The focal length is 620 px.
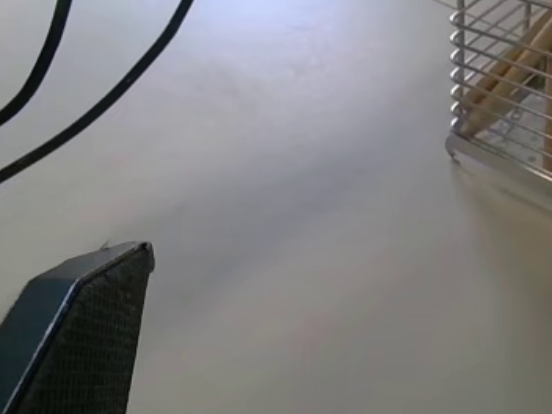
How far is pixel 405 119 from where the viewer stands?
0.379m

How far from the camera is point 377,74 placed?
16.45 inches

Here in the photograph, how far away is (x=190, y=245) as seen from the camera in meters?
0.335

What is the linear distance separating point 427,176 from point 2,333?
0.971 ft

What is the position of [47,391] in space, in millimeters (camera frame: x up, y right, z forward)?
(-19, -24, 64)

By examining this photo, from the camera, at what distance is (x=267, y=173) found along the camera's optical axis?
36.6 cm

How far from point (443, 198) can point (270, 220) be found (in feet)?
0.303

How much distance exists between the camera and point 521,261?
287 mm

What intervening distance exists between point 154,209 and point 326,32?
0.662 ft

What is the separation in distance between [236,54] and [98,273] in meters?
0.403

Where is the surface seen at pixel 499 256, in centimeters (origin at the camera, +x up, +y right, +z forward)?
(-2.3, 10.6, 29.2)

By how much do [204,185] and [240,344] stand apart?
116 mm

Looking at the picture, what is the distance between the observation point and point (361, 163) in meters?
0.357

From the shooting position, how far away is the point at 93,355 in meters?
0.076

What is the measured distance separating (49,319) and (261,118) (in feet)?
1.125

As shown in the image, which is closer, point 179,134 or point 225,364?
point 225,364

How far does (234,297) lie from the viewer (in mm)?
304

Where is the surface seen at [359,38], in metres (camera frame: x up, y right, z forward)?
(0.122, 0.061, 0.452)

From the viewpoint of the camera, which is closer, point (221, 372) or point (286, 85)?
point (221, 372)

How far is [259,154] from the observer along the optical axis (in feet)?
1.243

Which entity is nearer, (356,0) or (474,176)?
(474,176)
